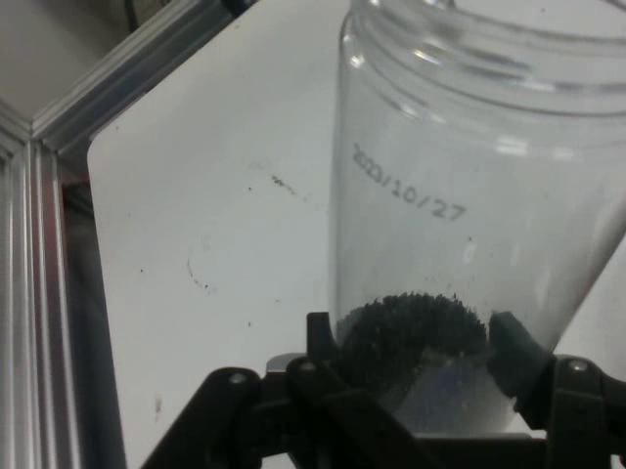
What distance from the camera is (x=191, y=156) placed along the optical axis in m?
0.634

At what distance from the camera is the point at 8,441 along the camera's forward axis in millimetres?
620

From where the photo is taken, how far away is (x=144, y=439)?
0.485 metres

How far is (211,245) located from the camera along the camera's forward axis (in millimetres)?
550

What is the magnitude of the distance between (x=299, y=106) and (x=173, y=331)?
0.803ft

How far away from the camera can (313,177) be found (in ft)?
1.710

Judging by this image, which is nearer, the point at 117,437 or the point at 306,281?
the point at 306,281

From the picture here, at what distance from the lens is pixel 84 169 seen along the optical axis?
1.013m

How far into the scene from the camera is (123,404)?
0.516 metres

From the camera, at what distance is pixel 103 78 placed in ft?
3.058

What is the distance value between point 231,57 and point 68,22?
1.137m

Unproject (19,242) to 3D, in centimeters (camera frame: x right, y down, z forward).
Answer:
(-39.6, 1.2, 80.6)

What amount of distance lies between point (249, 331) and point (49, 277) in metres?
0.428

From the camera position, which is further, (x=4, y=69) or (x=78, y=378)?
(x=4, y=69)

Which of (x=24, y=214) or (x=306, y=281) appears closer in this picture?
(x=306, y=281)

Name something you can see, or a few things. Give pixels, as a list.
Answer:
- jar [460,194]

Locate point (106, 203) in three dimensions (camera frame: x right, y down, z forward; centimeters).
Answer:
(-23.6, -3.5, 67.8)

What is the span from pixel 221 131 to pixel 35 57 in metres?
0.913
